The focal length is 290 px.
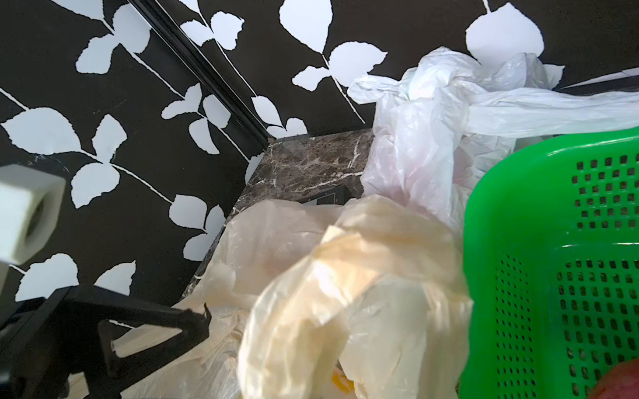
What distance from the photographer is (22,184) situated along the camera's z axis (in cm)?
9.9

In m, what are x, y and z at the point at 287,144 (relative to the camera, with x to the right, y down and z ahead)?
(-0.080, -0.121, 0.689)

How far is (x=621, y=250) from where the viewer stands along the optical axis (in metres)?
0.266

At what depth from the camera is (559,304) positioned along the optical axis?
0.268 m

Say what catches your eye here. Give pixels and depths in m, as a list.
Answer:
- white plastic bag (429, 126): 0.287 m
- green perforated plastic basket (508, 204): 0.259 m

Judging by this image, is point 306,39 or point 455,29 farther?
point 306,39

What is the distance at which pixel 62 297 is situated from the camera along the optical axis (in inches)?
5.70

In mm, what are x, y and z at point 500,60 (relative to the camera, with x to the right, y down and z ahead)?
(234, -171, 411)

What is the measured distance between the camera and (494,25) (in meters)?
0.382

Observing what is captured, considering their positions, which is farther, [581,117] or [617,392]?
[581,117]

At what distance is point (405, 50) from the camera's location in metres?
0.447

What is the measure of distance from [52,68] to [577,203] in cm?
73.2

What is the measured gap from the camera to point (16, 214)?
9.5 centimetres

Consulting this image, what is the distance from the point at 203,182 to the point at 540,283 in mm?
619

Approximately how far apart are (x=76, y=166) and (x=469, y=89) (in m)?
0.618

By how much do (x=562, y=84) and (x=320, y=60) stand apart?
338 mm

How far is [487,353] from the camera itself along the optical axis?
0.656 feet

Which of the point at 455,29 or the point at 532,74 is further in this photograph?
the point at 455,29
